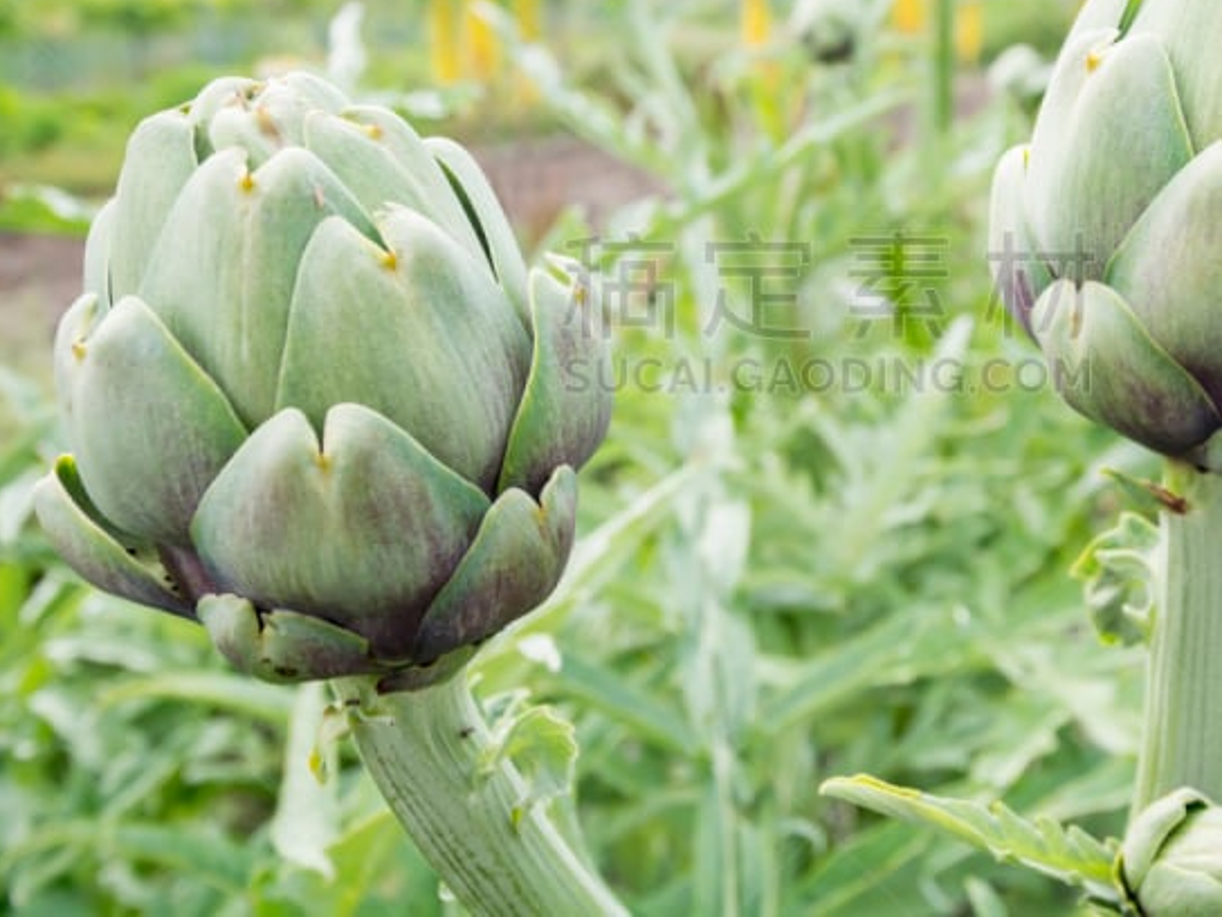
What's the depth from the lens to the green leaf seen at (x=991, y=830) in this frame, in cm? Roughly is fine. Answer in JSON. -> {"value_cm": 32}
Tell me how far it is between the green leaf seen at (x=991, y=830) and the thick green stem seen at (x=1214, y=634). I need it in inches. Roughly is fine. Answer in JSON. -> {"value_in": 2}
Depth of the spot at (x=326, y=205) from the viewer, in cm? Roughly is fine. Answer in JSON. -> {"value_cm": 31}
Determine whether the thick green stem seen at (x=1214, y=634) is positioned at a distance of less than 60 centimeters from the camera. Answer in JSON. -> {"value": true}
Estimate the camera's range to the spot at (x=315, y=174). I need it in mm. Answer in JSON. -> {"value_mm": 306}
